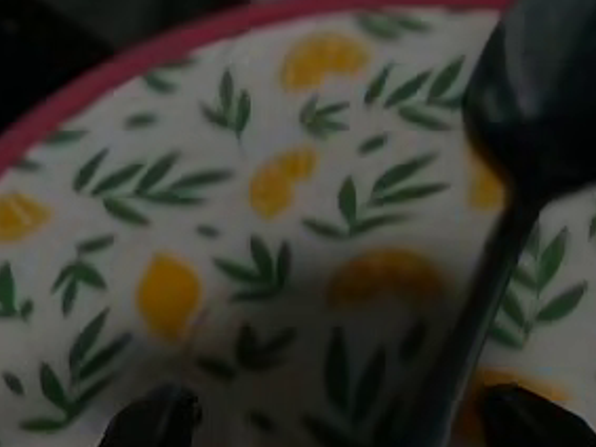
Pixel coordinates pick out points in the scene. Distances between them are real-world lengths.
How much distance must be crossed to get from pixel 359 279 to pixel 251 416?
3.6 centimetres

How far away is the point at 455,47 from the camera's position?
0.207 m

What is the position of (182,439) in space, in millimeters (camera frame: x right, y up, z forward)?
(-14, -26, 103)

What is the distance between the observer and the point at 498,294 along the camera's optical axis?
15.9 cm

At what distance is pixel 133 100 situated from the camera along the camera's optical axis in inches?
8.10

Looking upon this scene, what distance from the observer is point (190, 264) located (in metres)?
0.180

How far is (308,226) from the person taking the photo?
0.602ft

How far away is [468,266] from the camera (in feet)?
0.558

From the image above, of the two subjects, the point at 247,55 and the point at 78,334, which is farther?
the point at 247,55

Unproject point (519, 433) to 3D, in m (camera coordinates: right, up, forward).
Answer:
(0.025, -0.024, 0.097)

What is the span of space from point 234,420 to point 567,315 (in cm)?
6.3

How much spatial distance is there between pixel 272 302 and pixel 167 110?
0.197ft

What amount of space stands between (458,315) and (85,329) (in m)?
0.073

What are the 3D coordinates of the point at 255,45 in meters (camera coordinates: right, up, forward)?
(-0.010, 0.043, 0.213)

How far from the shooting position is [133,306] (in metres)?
0.174

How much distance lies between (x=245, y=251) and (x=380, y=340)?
0.036 meters

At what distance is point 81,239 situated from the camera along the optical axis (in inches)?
7.30

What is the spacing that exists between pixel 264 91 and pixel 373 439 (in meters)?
0.094

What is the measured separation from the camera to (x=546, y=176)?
0.573 feet

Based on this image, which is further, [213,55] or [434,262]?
[213,55]
